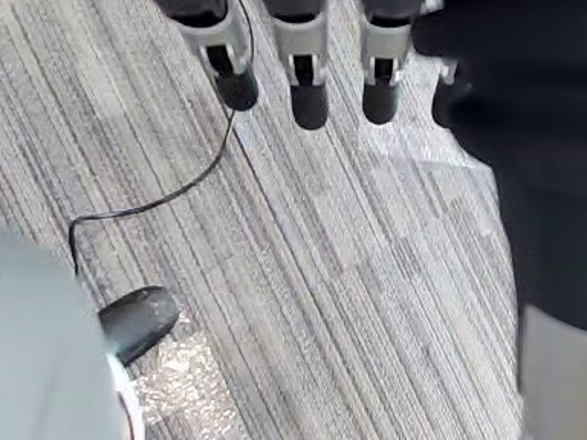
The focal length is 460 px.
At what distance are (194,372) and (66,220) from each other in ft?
0.792

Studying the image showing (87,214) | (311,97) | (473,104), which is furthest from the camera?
(87,214)

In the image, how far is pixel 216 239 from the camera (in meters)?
0.642

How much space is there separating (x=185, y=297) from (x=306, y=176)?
23.2 cm

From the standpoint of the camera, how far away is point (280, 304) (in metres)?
0.659

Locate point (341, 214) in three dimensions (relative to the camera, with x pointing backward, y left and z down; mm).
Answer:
(-694, -73, -8)

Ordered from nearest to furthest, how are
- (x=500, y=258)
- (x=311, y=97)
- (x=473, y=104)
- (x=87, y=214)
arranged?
(x=473, y=104), (x=311, y=97), (x=87, y=214), (x=500, y=258)

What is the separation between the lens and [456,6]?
0.052 metres

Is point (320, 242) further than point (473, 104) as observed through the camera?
Yes

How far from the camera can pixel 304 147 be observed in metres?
0.688

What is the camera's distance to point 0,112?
0.588 metres

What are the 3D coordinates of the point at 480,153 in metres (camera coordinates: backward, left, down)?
(-0.062, -0.026, -0.009)

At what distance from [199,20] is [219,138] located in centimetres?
54.3

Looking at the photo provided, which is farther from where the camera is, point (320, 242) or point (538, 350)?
point (320, 242)

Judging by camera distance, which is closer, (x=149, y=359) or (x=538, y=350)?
(x=538, y=350)

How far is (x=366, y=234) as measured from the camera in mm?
703

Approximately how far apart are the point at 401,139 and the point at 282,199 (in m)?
0.224

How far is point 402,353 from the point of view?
705 mm

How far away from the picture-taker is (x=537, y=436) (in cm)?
7.1

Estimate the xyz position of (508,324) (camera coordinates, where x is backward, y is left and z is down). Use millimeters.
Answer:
(-762, -366, 179)

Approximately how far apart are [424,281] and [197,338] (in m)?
0.346

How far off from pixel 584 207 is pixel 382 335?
67.9 cm

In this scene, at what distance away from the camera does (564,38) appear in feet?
0.151
